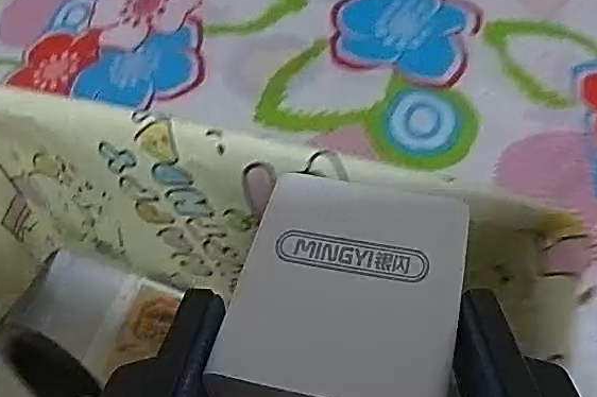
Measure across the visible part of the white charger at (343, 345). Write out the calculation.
Physical size ≈ 3.8 cm
Edge pixels: (227, 311), (452, 377)
Size in the image = √((452 − 227)² + (377 − 311)²) = 234 px
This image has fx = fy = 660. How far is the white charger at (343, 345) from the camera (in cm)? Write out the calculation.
Depth = focal length × physical size ÷ size in the image = 660 × 3.8 ÷ 234 = 10.7 cm
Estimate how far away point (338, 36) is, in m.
0.321
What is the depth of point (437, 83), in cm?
29.4
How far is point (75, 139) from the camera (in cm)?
17.2
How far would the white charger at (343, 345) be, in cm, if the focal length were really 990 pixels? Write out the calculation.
Depth = focal length × physical size ÷ size in the image = 990 × 3.8 ÷ 234 = 16.1 cm
